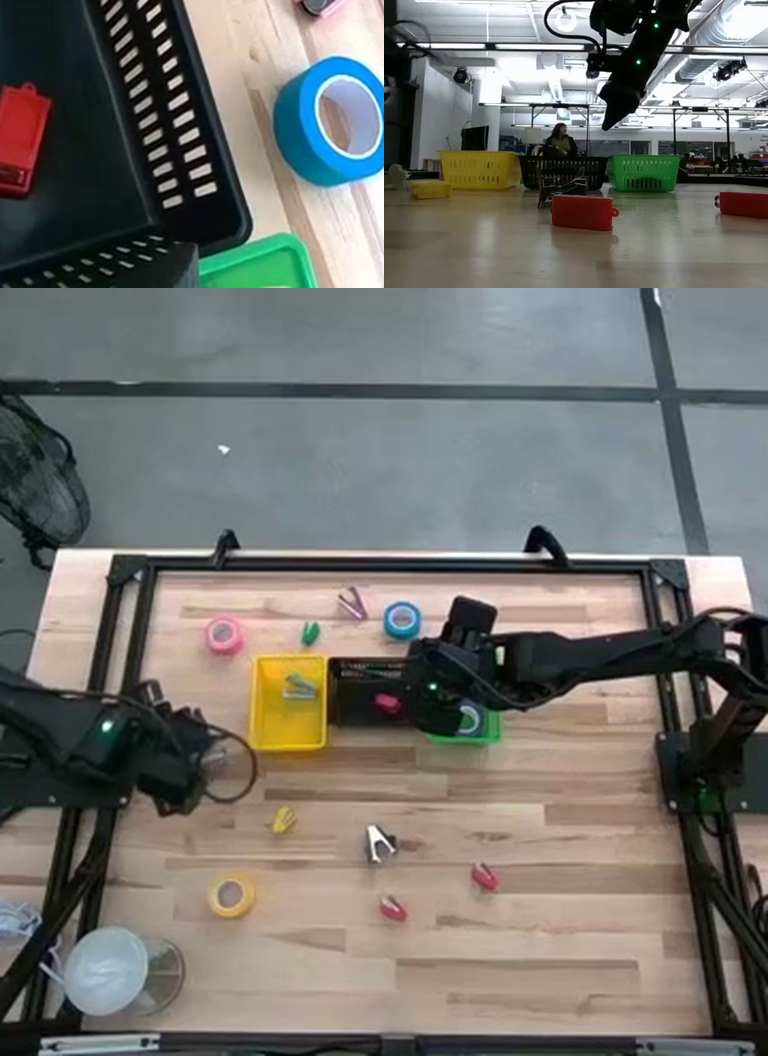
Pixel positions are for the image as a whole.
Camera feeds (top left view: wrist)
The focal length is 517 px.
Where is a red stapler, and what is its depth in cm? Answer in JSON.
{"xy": [12, 139], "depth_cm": 17.5}
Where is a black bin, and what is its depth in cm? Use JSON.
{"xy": [137, 76], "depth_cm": 20.6}
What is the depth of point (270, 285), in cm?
19.6
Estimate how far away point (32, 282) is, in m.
0.17
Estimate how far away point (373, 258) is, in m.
0.27
